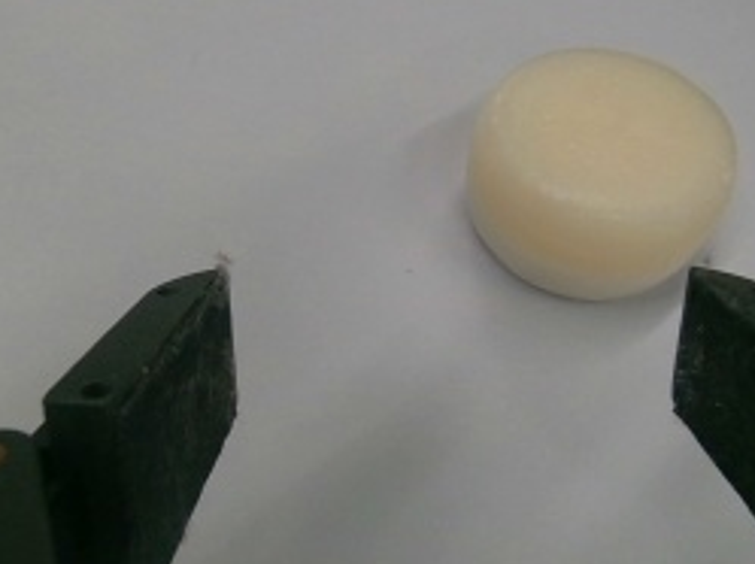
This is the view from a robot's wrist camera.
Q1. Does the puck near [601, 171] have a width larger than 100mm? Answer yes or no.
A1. No

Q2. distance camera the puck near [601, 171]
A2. 6.1in or so.

